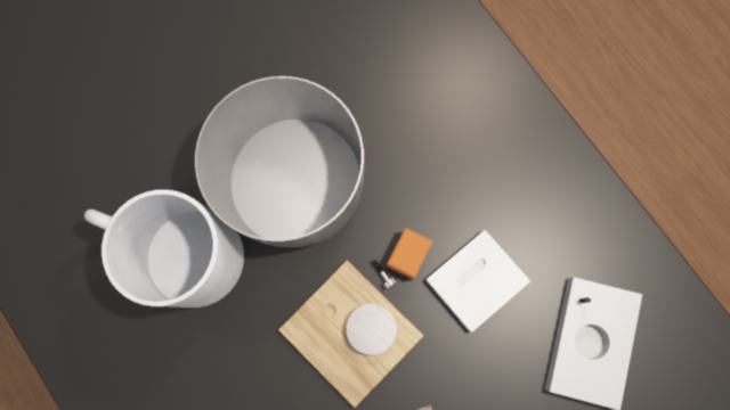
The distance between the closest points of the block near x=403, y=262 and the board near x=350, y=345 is 0.021 m.
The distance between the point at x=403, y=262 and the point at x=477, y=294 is 0.070 m.
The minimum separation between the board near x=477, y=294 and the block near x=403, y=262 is 0.010 m.
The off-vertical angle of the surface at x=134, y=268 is 0 deg.
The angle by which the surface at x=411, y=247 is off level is 0 deg.
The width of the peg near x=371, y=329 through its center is 0.042 m.
